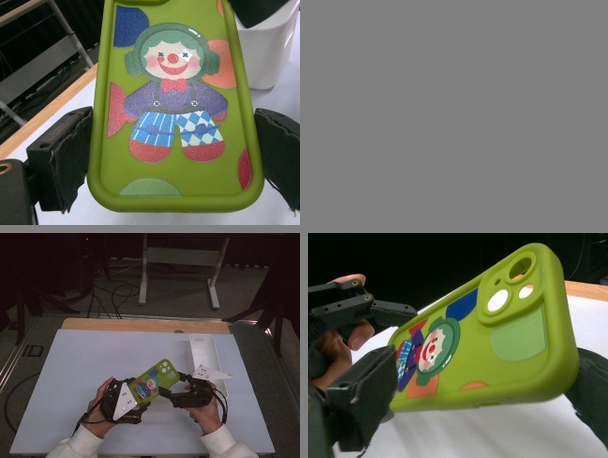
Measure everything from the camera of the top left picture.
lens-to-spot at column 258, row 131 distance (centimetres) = 8.5
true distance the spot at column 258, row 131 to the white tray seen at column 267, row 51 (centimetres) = 19.0
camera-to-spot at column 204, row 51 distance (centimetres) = 9.9
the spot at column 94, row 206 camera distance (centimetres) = 24.5
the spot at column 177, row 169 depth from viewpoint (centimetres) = 8.1
